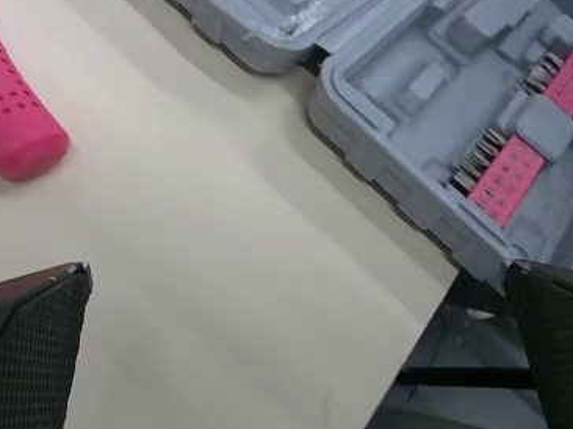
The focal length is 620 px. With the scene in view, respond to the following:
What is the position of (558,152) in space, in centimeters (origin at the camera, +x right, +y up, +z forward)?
(10.6, 2.4, 24.2)

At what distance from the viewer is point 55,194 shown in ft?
0.58

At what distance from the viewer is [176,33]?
226 millimetres

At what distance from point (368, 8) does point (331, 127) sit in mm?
67

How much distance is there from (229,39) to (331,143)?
5.3 cm

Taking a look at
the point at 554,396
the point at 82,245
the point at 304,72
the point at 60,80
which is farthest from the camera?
the point at 304,72

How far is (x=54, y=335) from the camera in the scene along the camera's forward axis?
0.273ft

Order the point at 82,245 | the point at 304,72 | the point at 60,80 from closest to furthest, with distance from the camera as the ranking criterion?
the point at 82,245, the point at 60,80, the point at 304,72

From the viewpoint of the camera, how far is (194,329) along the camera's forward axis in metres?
0.17

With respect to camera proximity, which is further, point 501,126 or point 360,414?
point 501,126

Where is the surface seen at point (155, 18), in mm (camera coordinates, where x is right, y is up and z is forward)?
(-49, 73, 226)

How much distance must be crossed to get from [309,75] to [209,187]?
0.07 m

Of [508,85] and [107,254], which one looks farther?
[508,85]

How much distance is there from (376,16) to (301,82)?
0.04 meters

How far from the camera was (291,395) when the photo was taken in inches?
6.96

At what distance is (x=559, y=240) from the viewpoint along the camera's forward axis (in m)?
0.23

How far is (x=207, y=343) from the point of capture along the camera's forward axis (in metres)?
0.17

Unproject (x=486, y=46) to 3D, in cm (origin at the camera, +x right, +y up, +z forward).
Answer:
(8.8, 7.4, 27.5)

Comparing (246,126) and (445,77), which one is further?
(445,77)

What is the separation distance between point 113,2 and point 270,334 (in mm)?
135

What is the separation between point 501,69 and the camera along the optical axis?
272 mm

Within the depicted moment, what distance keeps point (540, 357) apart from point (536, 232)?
14.8 centimetres

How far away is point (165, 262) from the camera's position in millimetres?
181
